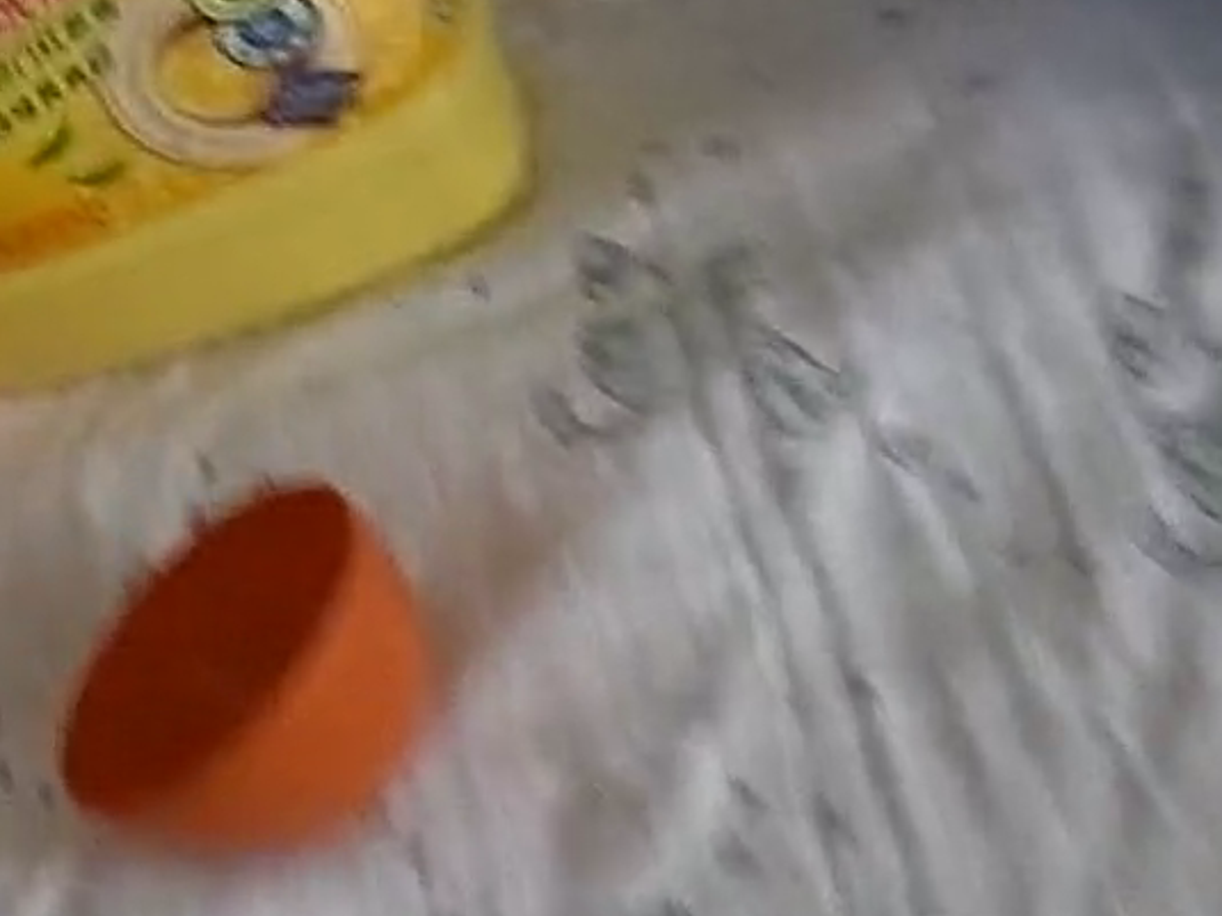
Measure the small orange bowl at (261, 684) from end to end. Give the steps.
Actual size ≈ 5.8 cm
Edge pixels: (152, 837), (379, 535)
Apparent size = √((379 − 152)² + (837 − 535)²) = 378 px
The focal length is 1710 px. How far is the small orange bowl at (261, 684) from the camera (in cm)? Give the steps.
Distance from the camera = focal length × actual size / apparent size = 1710 × 5.8 / 378 = 26.2 cm
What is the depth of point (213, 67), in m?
0.30
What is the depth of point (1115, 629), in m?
0.24
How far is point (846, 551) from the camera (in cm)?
26.7
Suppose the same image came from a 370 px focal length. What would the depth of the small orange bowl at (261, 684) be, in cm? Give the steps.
Distance from the camera = focal length × actual size / apparent size = 370 × 5.8 / 378 = 5.7 cm
